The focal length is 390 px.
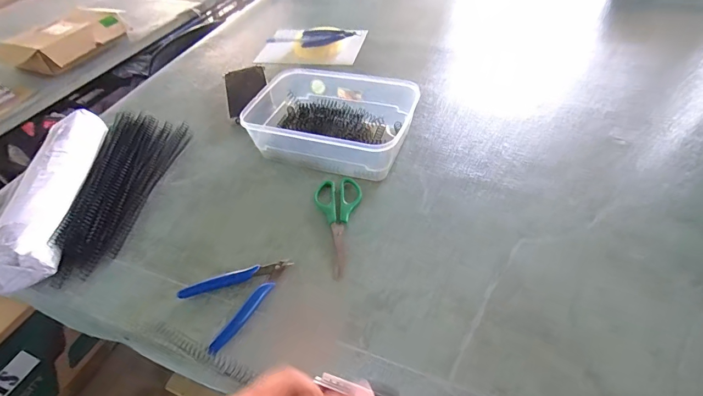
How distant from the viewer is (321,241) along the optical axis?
469mm

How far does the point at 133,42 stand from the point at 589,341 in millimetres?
1540

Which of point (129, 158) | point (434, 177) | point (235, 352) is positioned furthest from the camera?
point (129, 158)

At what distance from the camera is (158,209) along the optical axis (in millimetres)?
539

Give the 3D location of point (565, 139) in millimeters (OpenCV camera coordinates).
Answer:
(309, -84, 559)

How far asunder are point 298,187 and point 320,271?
0.153 meters

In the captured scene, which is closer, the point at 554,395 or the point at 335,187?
the point at 554,395

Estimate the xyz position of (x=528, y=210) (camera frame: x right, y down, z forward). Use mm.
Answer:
(214, 15, 470)

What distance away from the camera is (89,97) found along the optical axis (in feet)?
4.237

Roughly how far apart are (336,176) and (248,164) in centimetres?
14.6

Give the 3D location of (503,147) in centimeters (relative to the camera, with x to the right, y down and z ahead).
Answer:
(22.0, -7.3, 56.0)

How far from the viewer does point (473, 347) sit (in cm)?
36.6

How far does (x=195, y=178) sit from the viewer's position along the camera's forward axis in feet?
1.911

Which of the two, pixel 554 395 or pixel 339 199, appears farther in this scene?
pixel 339 199

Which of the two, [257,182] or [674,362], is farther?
[257,182]

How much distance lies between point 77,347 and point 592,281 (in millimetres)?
1301

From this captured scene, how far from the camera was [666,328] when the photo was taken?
35.7 centimetres

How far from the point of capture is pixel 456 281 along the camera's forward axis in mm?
415

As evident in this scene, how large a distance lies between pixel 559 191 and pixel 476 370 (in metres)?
0.259

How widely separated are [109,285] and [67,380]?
0.948 metres

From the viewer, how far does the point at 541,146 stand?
0.555m

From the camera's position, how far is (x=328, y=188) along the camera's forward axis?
1.737ft

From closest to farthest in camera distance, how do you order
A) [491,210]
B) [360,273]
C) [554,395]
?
[554,395] → [360,273] → [491,210]
